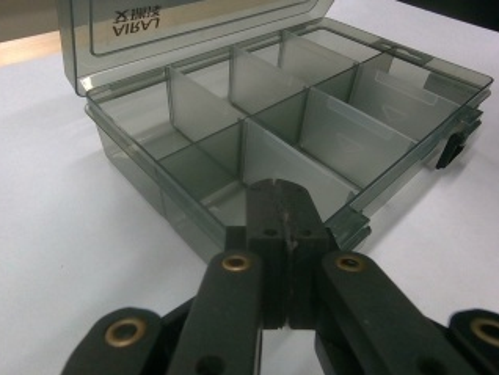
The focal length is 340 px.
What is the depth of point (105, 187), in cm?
17.9
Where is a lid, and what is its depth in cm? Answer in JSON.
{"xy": [126, 36], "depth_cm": 15.4}
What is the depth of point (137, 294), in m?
0.14
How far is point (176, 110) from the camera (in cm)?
20.2
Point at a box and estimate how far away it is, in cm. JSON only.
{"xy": [244, 91], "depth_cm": 22.3}
